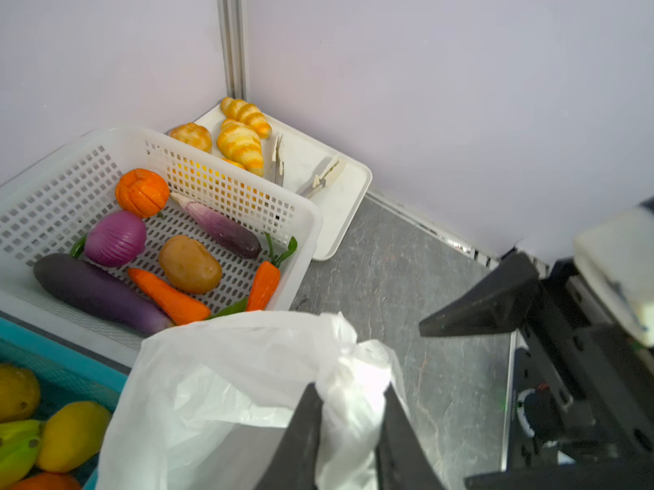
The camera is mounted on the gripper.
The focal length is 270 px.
From the camera, how far is the surface at (478, 173)? (Unit: cm)
52.4
Not the pixel distance, the real one: how far is the surface at (343, 424) from the surface at (450, 276)? (Unit: cm)
51.1
Which is the closer of the two, the surface at (459, 69) or the surface at (450, 276)?
surface at (459, 69)
Which object, the surface at (343, 424) or the surface at (312, 110), has more distance to the camera?
surface at (312, 110)
Could you estimate how far the surface at (367, 330) is from the camera? (Unit: cm)
44.4
how far away is the surface at (64, 63) from the camera in this shot
(Unit: cm)
37.3
Distance of the surface at (64, 63) relative to the surface at (367, 330)? (Unit: cm)
53.7
